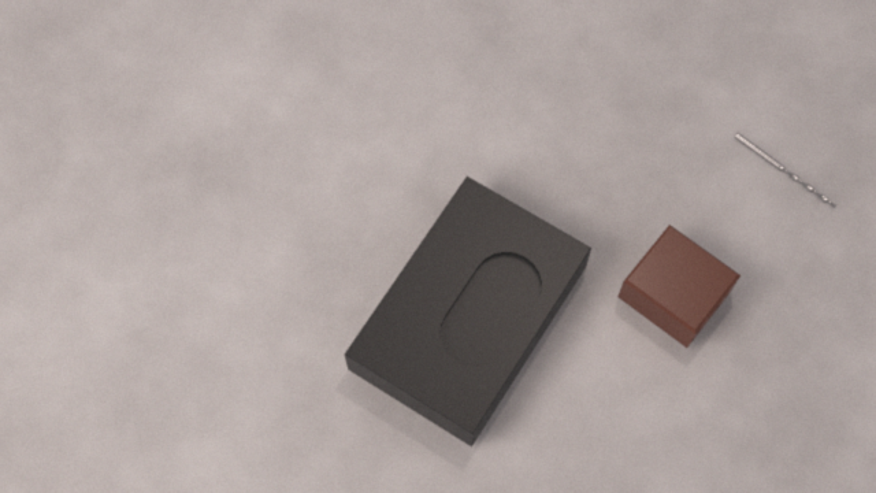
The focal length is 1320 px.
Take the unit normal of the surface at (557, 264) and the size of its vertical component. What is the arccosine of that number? approximately 0°
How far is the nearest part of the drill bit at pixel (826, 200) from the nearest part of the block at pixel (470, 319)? approximately 10.4cm
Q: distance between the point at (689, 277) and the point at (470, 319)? approximately 10.5cm
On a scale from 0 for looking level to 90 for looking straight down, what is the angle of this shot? approximately 69°
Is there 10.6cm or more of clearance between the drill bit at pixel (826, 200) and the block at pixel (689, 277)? no
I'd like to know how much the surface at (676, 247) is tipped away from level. approximately 0°
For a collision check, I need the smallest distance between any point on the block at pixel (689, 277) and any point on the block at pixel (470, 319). approximately 2.1cm
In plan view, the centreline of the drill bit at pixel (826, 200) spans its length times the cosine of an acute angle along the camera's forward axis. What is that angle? approximately 48°
